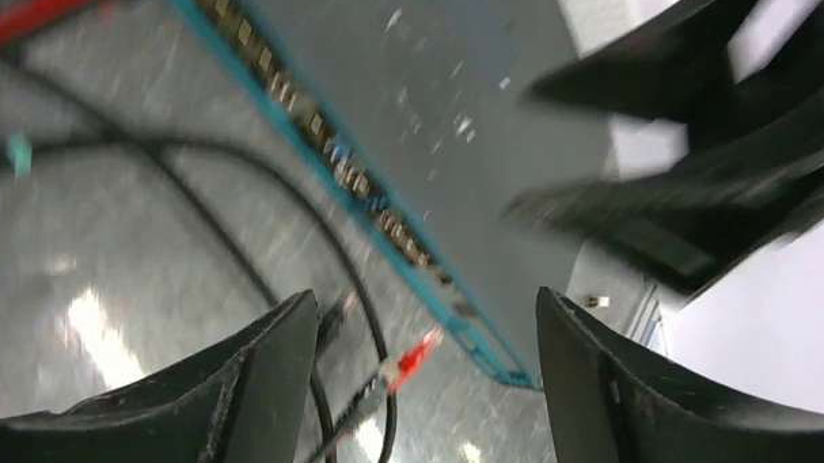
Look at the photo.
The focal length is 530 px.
**Question:** How far from the tips of my gripper is the teal-booted plug located at 18,150?
**Answer:** Around 6.3 inches to the teal-booted plug located at 18,150.

